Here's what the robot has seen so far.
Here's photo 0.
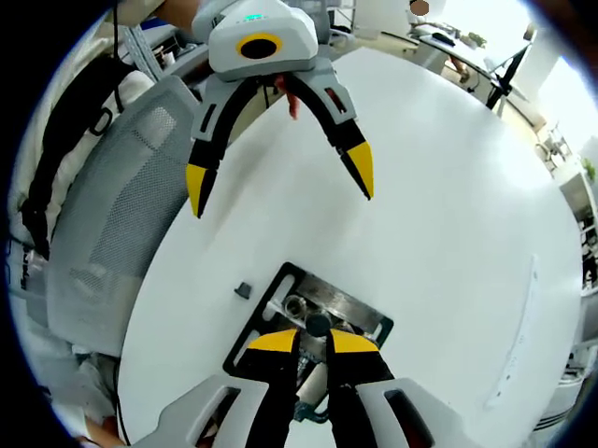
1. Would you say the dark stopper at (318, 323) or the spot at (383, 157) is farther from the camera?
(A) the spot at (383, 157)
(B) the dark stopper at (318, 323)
A
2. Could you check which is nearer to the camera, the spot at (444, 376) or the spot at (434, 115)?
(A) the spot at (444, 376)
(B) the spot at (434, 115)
A
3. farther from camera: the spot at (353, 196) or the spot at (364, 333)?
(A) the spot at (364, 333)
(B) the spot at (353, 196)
B
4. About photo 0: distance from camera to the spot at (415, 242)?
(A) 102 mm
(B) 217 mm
B
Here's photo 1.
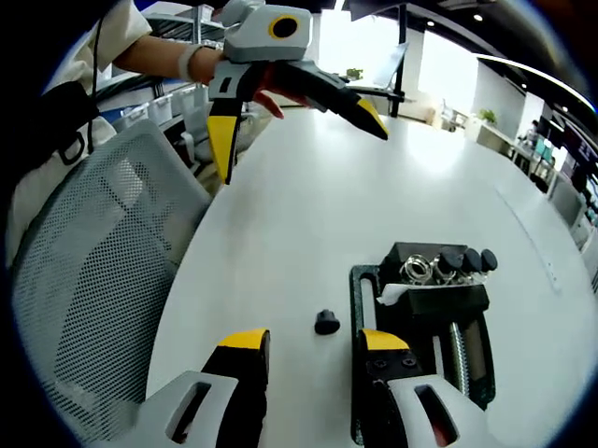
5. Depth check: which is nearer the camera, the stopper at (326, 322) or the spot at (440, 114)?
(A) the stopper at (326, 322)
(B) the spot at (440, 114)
A
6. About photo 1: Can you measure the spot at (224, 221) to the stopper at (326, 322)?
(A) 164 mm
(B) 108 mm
A
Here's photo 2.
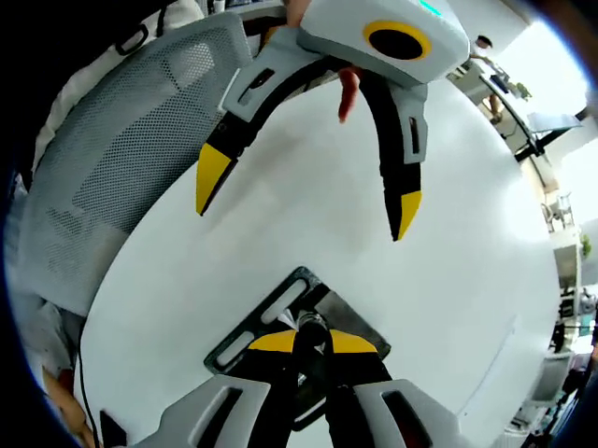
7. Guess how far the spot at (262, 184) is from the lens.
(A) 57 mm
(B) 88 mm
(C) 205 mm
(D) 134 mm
C
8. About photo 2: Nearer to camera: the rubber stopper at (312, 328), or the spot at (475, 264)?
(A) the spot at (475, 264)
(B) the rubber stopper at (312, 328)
B
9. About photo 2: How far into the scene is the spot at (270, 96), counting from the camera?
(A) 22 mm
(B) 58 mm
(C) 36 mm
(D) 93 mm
D
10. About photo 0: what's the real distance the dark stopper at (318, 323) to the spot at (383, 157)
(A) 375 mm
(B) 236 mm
B
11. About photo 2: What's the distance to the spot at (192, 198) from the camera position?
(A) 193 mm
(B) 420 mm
A
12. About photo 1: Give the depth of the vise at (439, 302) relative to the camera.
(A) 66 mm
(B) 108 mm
B
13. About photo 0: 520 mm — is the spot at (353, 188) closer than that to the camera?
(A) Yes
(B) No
A
